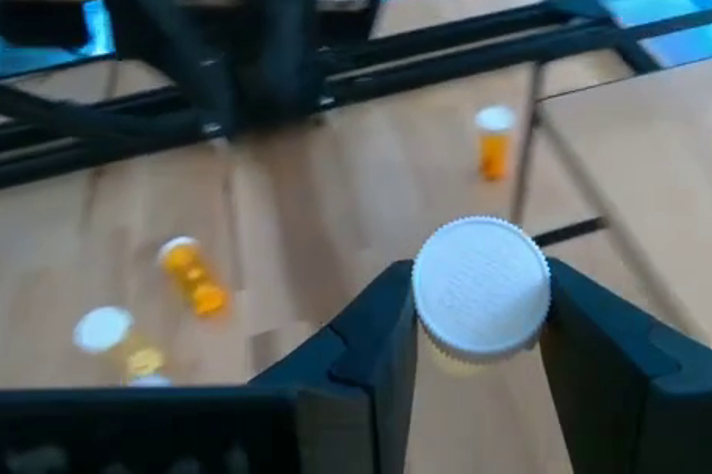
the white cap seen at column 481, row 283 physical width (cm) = 2.5
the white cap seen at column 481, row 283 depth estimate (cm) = 9.3
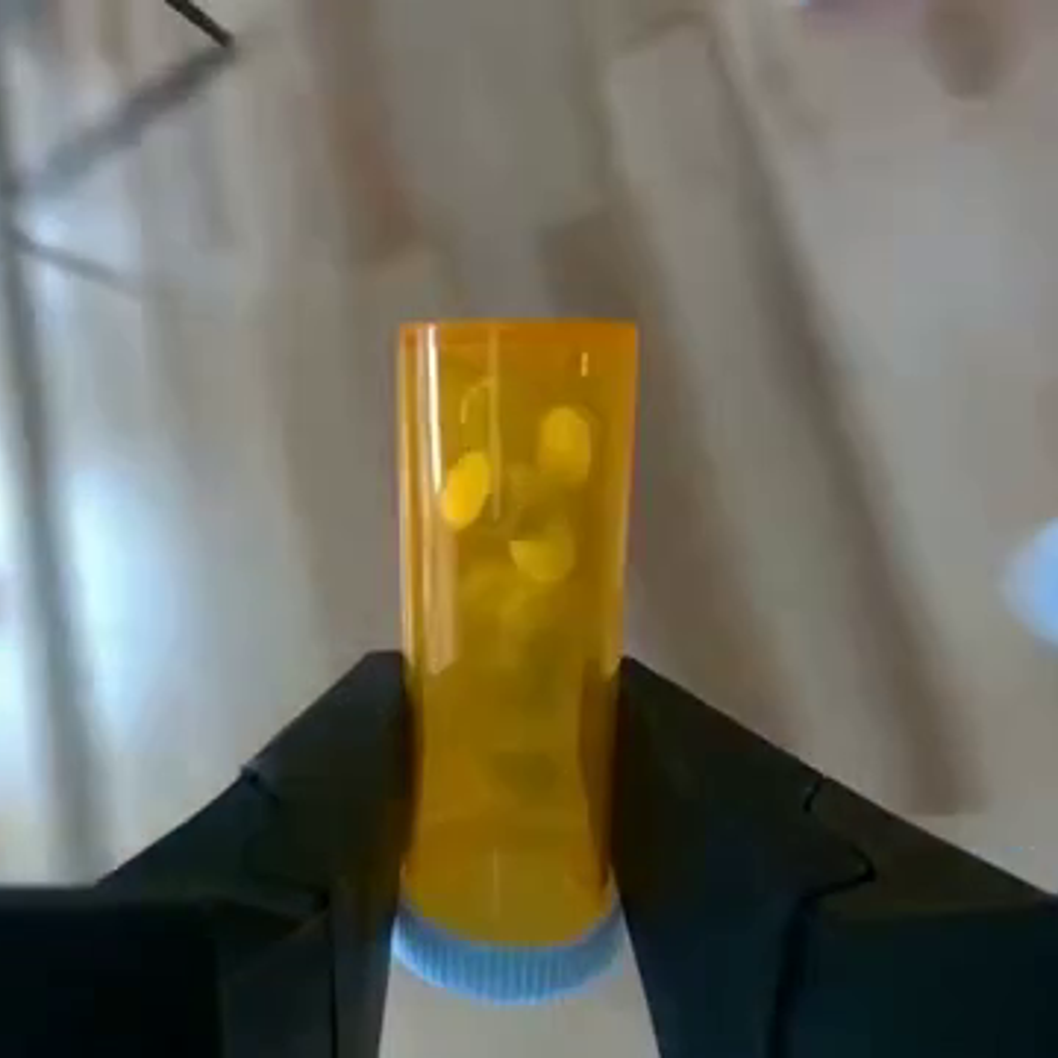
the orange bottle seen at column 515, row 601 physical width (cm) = 2.0
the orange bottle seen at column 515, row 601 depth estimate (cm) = 8.6
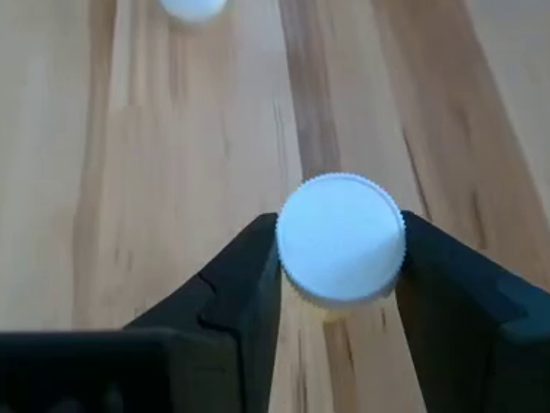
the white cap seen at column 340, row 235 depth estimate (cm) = 9.3
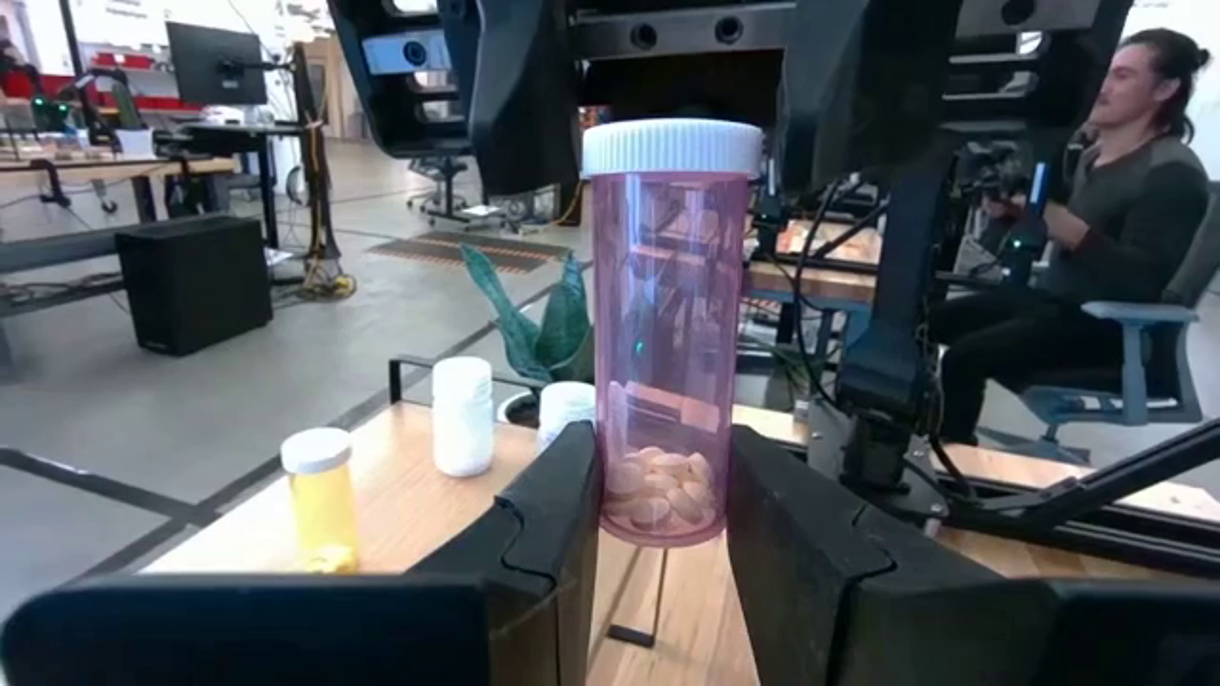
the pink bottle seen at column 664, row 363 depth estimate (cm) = 9.2
